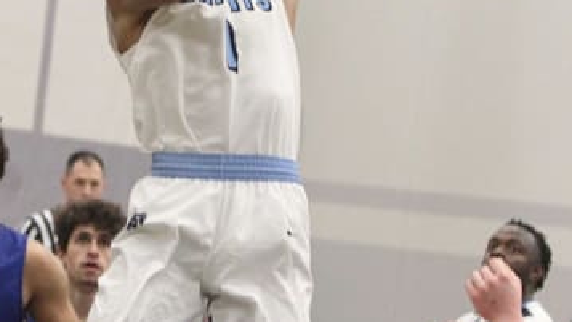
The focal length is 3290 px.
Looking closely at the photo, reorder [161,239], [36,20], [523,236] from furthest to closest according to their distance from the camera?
[36,20]
[523,236]
[161,239]

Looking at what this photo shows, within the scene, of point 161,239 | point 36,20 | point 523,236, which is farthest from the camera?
point 36,20

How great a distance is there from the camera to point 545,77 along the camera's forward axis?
3059 cm

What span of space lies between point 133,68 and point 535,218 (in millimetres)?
22265

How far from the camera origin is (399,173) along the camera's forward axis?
31488 mm

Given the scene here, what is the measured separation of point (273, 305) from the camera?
7.92 meters

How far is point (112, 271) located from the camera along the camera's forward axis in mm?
7997

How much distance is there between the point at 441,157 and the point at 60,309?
68.7ft

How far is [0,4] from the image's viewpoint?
26663 millimetres

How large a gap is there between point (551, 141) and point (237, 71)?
2250cm

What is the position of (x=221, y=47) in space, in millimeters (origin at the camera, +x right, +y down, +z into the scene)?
(-157, -279, 8091)

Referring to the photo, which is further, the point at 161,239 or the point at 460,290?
the point at 460,290

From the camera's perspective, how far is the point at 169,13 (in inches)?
323

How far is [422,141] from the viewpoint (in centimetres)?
3136

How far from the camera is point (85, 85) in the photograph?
1112 inches

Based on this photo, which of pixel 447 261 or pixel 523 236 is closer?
pixel 523 236

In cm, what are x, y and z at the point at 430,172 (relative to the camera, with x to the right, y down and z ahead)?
(137, 11, 3124)

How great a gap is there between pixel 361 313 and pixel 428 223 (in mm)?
1115

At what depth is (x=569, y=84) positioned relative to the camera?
99.7 ft

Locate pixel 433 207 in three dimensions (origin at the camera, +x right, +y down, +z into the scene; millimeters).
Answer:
(1394, 439, 31156)

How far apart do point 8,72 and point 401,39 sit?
593 cm

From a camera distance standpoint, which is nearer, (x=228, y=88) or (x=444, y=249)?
(x=228, y=88)

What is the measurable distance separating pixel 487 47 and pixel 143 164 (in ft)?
12.1
